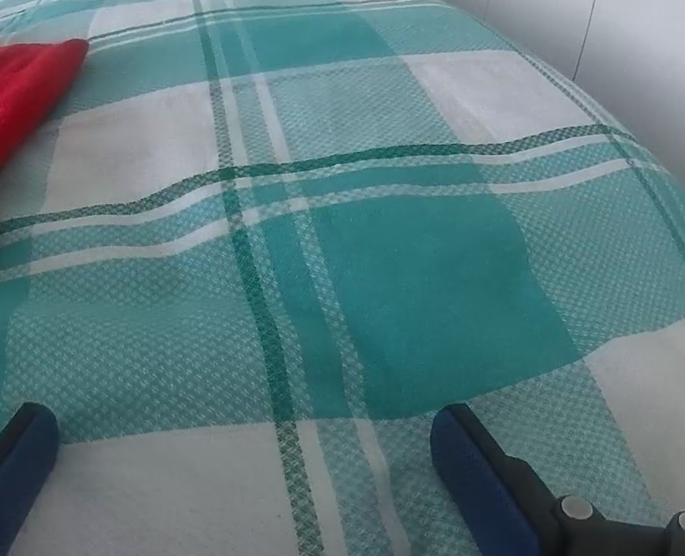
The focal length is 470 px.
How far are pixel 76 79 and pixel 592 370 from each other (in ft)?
0.906

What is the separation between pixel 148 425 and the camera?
0.101m

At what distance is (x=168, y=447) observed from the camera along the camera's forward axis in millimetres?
98

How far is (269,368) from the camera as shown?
118 millimetres

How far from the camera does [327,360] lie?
0.122 m

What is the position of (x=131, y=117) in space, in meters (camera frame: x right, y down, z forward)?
(-0.094, -0.075, 0.192)

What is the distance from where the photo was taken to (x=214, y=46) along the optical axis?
0.235 meters

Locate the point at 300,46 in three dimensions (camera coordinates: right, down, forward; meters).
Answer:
(-0.018, -0.125, 0.234)

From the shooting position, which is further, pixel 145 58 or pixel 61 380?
pixel 145 58

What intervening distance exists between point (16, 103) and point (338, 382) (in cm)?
19.7

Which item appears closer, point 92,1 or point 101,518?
point 101,518

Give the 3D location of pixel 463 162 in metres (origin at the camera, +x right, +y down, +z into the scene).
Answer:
(0.049, -0.045, 0.178)

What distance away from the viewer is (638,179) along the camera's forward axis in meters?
0.180

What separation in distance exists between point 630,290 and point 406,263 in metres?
0.084

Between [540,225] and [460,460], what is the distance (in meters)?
0.099

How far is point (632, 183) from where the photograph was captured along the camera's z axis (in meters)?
0.178

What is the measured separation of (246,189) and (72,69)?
0.141 m

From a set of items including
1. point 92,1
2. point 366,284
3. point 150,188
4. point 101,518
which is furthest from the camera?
point 92,1

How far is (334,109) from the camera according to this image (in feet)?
0.640

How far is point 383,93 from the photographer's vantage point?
0.205 m

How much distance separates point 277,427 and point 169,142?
5.13 inches

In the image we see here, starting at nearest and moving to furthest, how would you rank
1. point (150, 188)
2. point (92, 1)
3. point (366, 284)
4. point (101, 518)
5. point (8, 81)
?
point (101, 518), point (366, 284), point (150, 188), point (8, 81), point (92, 1)

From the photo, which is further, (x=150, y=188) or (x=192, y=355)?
(x=150, y=188)
